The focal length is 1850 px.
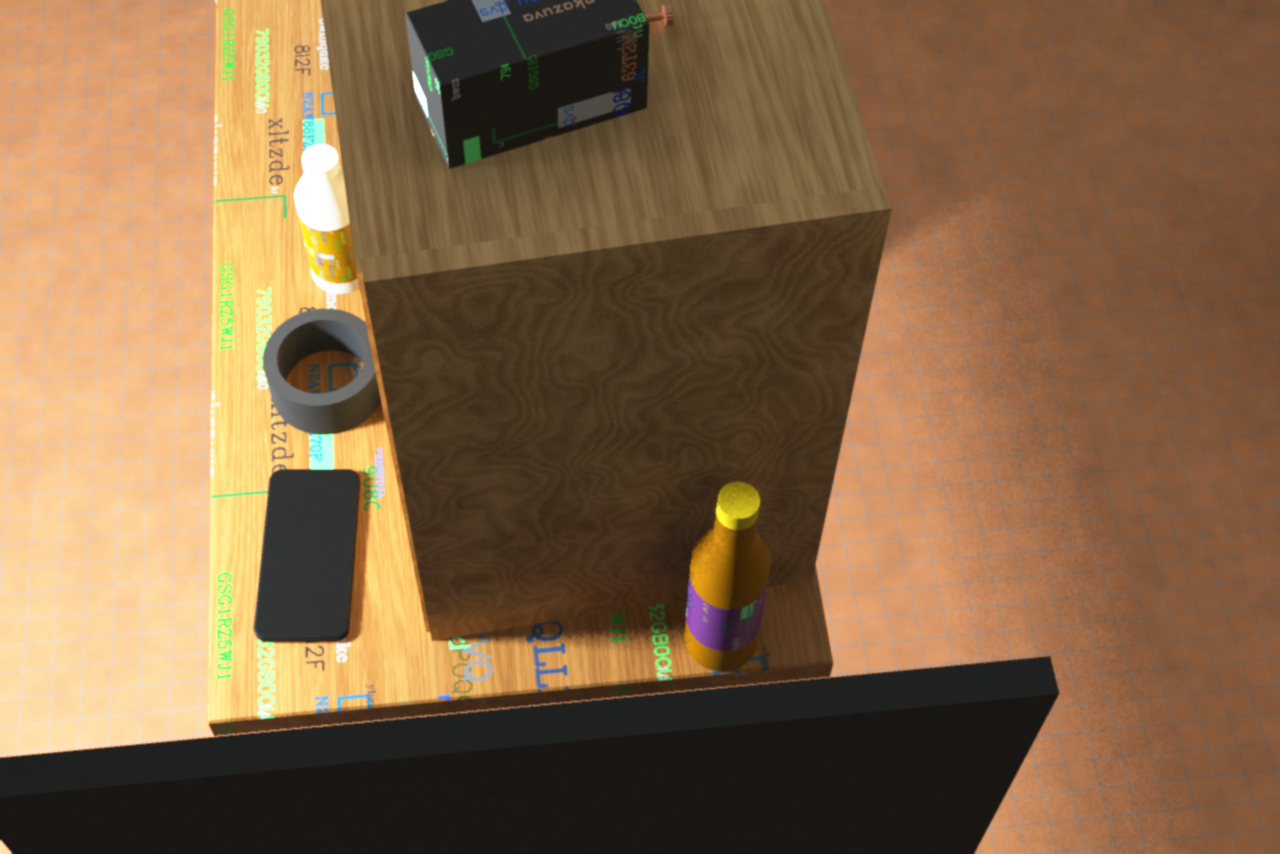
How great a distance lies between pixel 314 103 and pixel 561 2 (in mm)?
756

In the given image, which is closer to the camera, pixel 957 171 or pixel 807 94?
pixel 807 94

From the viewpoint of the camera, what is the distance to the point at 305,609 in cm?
150.2

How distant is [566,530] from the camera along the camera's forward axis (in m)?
1.380

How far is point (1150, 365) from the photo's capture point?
2719 mm

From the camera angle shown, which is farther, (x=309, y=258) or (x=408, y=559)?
(x=309, y=258)

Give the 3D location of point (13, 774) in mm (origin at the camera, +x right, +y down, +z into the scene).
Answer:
(-295, 164, 869)

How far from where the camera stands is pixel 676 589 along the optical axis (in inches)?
59.12

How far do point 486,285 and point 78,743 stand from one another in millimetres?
1517

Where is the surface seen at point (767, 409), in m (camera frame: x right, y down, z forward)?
(0.089, -0.012, 1.284)

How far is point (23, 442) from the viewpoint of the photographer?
2619 millimetres

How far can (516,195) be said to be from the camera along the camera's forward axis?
111.0cm

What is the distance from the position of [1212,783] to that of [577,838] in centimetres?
160.0

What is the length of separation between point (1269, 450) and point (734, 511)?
62.33 inches

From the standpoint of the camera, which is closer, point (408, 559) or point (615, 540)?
point (615, 540)

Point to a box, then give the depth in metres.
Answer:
(524, 70), 1.073 metres

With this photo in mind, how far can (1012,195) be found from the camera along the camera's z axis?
2881 mm

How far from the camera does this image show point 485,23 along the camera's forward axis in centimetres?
108.0
